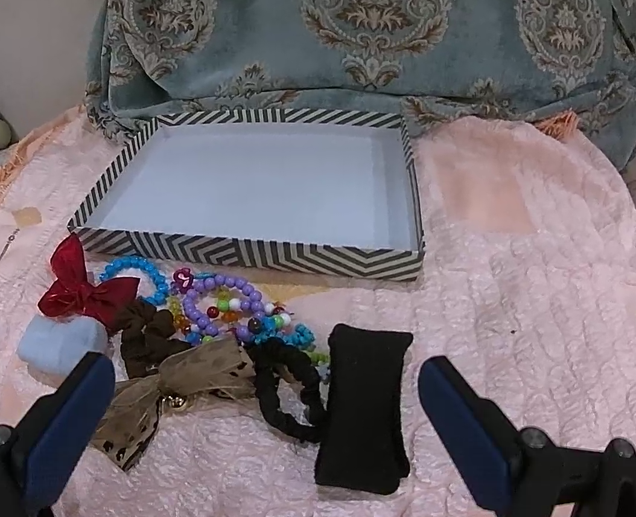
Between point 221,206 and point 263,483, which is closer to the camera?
point 263,483

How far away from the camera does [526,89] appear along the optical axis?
1.438 ft

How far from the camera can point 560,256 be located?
0.30 meters

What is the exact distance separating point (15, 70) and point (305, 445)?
0.88m

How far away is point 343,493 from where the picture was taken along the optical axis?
0.598ft

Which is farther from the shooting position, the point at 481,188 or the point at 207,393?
the point at 481,188

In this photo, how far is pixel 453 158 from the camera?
41.6 centimetres

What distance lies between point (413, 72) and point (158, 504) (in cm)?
54.0

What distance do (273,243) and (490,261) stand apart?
0.19m

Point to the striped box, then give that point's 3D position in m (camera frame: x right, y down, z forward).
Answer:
[256, 255], at (-0.049, -0.002, 0.292)

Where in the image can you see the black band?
[365,412]

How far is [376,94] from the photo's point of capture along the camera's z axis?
0.47 meters

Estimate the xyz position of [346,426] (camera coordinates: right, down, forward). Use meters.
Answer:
(0.017, 0.089, 0.183)

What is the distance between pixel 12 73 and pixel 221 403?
829 millimetres

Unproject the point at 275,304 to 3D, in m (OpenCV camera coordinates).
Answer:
(-0.033, 0.036, 0.286)

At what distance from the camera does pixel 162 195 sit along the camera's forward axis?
0.38 metres

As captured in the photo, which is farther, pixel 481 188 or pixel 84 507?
pixel 481 188

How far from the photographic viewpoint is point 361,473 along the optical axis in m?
0.17

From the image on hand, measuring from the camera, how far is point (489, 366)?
23.7 cm
